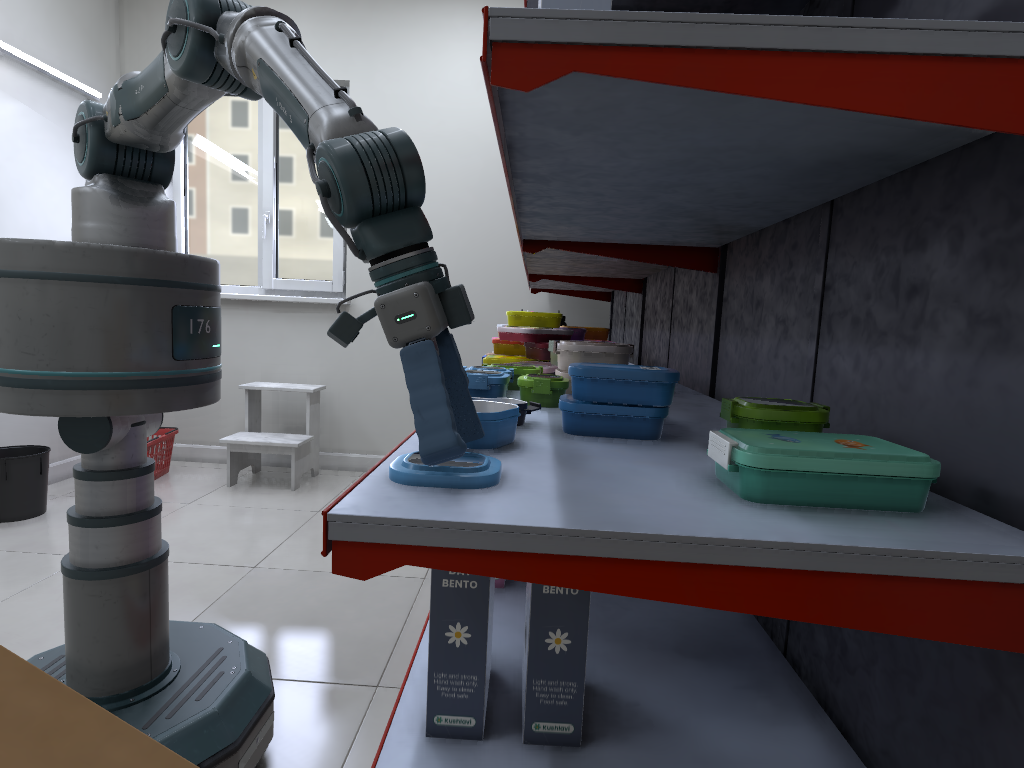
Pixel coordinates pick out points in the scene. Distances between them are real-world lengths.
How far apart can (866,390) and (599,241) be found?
0.68 meters

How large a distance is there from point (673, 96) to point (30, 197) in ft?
10.74

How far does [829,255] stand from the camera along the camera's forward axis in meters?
0.80

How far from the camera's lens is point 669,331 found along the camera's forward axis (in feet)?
5.60

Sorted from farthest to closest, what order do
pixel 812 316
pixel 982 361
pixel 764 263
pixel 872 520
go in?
pixel 764 263 > pixel 812 316 > pixel 982 361 > pixel 872 520

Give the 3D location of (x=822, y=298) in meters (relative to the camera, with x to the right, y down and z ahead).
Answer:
(0.431, -0.119, 0.805)

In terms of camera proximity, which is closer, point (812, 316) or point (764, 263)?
point (812, 316)

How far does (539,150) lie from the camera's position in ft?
1.99

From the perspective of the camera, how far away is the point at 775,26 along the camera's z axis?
365mm

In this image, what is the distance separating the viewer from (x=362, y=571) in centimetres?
41.7

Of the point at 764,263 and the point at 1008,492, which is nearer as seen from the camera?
the point at 1008,492

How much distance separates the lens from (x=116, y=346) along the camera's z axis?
2.893 ft

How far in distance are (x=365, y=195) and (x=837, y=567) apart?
0.46 m

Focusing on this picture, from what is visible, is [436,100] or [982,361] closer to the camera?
[982,361]

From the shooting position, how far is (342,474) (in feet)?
10.72

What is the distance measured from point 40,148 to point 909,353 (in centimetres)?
350.7

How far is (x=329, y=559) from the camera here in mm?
2133

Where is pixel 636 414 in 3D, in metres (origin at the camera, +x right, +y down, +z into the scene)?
(0.154, 0.038, 0.717)

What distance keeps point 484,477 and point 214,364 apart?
76.2 cm

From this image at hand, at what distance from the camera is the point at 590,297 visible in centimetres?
304.0

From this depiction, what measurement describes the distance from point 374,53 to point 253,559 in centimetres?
261.5

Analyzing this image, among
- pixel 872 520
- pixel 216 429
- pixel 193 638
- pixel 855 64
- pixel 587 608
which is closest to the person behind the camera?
pixel 855 64

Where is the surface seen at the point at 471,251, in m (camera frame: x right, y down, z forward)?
(-0.223, -0.730, 3.195)
